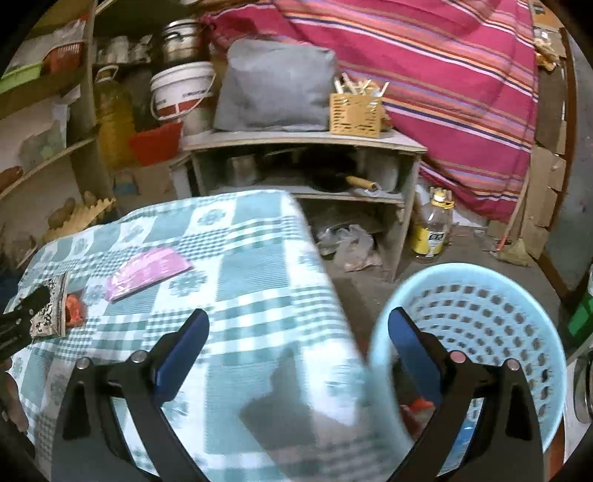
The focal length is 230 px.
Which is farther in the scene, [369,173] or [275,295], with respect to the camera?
[369,173]

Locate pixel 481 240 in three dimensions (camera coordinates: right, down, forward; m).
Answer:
(1.154, -0.019, 1.087)

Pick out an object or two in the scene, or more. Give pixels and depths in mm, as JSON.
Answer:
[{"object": "pink striped blanket", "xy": [445, 74], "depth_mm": 632}, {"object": "small yellow slatted box", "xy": [356, 113], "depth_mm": 568}, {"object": "grey cushion", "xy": [274, 85], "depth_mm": 599}, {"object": "pale blue perforated basket", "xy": [482, 297], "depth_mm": 213}]

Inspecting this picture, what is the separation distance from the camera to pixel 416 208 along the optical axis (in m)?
0.949

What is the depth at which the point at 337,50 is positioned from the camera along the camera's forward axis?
667mm

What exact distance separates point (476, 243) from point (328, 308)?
1.368 m

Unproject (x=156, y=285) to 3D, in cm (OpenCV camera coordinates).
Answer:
(-17.4, 5.2, 24.1)

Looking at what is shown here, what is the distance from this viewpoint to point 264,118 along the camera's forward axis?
2.267 ft

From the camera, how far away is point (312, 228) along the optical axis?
0.925 metres

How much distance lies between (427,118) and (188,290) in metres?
1.070

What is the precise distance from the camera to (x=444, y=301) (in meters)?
0.235

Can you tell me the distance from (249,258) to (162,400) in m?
0.220

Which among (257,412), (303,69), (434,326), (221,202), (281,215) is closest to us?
(257,412)

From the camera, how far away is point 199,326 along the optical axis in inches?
3.76

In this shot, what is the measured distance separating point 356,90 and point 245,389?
2.445 feet

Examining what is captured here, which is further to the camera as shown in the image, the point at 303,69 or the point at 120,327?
the point at 303,69

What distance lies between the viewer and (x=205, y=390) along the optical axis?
0.143m

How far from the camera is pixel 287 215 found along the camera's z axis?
353 millimetres
